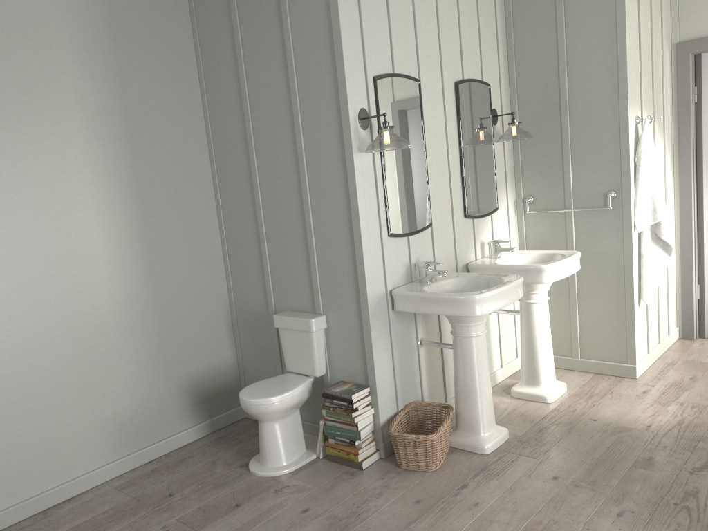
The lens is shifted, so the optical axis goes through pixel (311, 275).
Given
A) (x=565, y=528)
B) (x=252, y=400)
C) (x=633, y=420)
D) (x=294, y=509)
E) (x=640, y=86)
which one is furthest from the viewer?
(x=640, y=86)

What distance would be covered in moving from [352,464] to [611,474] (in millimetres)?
1254

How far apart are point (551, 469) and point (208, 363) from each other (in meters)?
2.09

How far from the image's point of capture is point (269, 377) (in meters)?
3.88

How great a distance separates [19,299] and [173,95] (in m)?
1.49

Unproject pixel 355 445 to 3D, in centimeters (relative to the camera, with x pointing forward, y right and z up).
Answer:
(320, 23, -89)

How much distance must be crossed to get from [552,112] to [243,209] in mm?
2169

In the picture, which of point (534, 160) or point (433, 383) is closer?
point (433, 383)

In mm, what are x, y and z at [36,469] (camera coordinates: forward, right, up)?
(3150, -1418, -1000)

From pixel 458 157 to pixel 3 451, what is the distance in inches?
119

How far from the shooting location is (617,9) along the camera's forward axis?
12.2ft

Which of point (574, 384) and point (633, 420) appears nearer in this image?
point (633, 420)

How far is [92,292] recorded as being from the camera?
3343 millimetres

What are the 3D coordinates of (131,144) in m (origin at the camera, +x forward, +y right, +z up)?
(3.48, -1.02, 0.75)

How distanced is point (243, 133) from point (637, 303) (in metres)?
2.78

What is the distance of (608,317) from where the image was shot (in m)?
4.09

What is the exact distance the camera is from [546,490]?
2827 mm

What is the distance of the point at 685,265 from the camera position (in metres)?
4.61

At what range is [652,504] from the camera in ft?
8.62

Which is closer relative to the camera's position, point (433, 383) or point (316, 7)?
point (316, 7)

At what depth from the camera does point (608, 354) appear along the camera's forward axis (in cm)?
414

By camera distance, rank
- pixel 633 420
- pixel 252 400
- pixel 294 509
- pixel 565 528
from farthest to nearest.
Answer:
1. pixel 633 420
2. pixel 252 400
3. pixel 294 509
4. pixel 565 528

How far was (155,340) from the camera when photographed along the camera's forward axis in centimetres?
363
